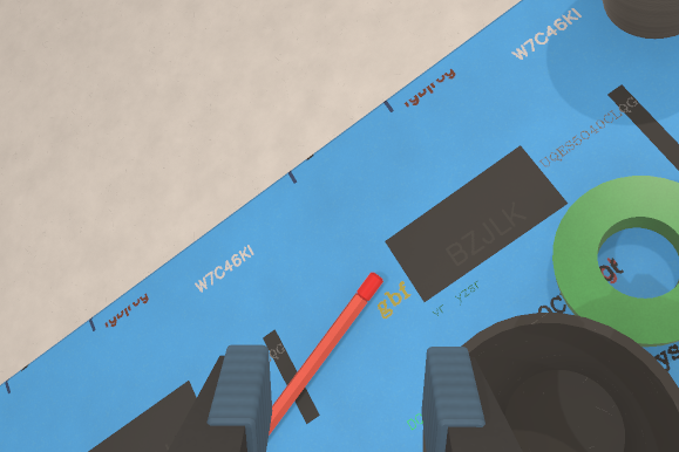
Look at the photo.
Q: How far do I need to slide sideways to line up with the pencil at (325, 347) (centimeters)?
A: Left by 1.3 centimeters.
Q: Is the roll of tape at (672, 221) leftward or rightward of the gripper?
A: Right.
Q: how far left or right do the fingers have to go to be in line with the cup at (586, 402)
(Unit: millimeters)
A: Right by 92 millimeters.
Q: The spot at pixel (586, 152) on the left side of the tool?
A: No.
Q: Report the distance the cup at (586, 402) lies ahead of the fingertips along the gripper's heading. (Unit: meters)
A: Around 0.104 meters.
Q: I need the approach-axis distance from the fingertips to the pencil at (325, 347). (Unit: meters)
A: Around 0.144 meters.
